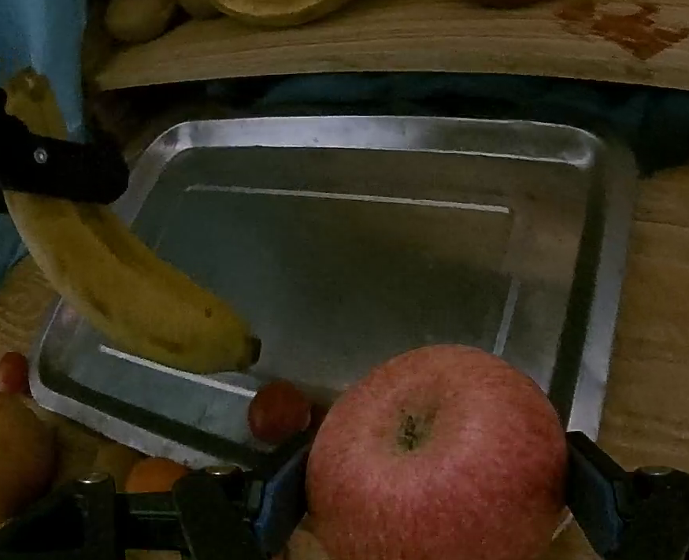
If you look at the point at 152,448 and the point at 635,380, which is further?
the point at 152,448

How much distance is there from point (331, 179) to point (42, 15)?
9.91 inches

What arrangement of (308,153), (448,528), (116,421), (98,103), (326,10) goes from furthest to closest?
(98,103) → (308,153) → (326,10) → (116,421) → (448,528)

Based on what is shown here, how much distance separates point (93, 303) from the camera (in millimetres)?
194

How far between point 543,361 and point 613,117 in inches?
4.79

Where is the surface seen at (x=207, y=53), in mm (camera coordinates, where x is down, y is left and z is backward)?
(-140, 89, -344)

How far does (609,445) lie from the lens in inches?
7.31

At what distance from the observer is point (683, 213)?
23.3 centimetres

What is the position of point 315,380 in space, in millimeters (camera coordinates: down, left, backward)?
(41, 13, -243)

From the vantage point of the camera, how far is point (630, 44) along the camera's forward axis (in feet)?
0.718

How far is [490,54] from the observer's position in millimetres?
248

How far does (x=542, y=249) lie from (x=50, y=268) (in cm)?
19.4

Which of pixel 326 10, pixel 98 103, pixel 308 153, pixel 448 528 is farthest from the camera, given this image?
pixel 98 103

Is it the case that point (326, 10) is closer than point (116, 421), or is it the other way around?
point (116, 421)

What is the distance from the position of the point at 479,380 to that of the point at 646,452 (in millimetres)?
107

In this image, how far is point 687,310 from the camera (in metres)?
0.205

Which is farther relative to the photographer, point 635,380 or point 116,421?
point 116,421

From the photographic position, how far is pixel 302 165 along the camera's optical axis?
1.063 ft

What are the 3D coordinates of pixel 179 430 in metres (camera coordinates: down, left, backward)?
(0.066, 0.076, -0.254)

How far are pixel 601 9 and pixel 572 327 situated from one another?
0.155 meters

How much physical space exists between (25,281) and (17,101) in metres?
0.248

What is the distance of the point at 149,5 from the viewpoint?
0.373 meters

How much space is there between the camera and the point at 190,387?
0.880 feet
